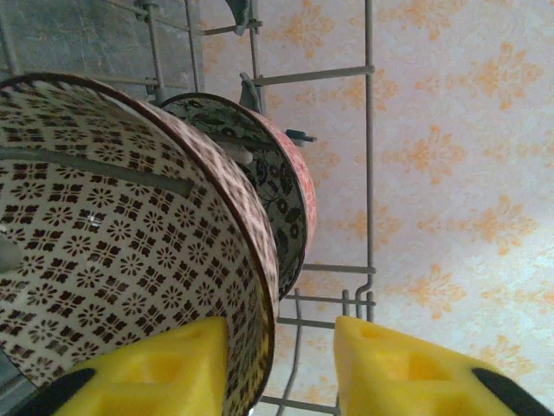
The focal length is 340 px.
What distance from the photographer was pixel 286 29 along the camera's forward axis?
36.8cm

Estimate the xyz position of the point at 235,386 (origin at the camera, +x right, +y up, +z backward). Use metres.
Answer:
(-0.014, -0.055, -0.103)

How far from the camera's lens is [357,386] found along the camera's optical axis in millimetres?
71

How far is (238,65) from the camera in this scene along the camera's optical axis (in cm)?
38.8

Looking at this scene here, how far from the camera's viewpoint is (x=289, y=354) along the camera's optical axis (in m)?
0.413

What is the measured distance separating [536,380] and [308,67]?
0.399 m

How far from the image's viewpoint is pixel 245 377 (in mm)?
101

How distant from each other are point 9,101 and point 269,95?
314mm

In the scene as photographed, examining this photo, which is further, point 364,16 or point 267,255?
point 364,16

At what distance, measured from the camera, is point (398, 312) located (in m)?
0.370

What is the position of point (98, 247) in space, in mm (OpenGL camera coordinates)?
(-79, -18, -146)

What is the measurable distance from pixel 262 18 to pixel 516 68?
0.259m

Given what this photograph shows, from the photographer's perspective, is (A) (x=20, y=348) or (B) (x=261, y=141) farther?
(B) (x=261, y=141)

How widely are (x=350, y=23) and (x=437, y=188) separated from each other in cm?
19.2

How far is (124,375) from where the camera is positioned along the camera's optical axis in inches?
2.55

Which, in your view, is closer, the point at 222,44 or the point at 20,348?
the point at 20,348

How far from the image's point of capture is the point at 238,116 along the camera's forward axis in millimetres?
169

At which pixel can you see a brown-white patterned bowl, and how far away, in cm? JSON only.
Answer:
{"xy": [113, 243], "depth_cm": 14.8}

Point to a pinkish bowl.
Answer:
(290,185)
